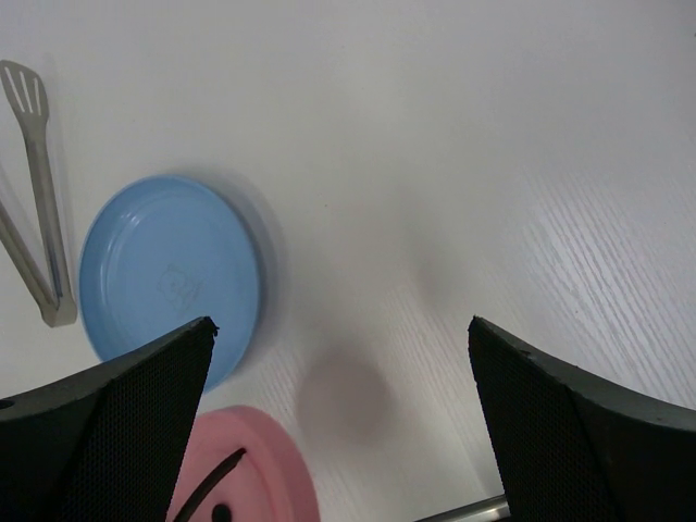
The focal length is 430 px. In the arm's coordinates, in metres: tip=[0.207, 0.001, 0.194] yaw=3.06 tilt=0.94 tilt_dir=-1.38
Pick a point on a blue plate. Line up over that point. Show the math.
Blue plate: at (170, 260)
Going straight down, the gripper lands at: (423, 295)
Gap right in the image: about -0.234 m
Gap up in the image: about 0.027 m
Image right, in the arm's axes = (cos(yaw), sin(yaw)) = (cos(3.06), sin(3.06)) = (-0.997, 0.082)
Image up, in the arm's axes = (-sin(yaw), cos(yaw)) = (-0.082, -0.997)
Move = gap right * image right + gap up * image up = -0.234 * (-0.997, 0.082) + 0.027 * (-0.082, -0.997) = (0.231, -0.046) m
Goal = tip + move = (0.207, 0.001) + (0.231, -0.046) = (0.438, -0.045) m
Length of the move = sqrt(0.231^2 + (-0.046)^2) = 0.236 m
Lined up to begin with (within 0.02 m)? 0.236 >= 0.02, so no
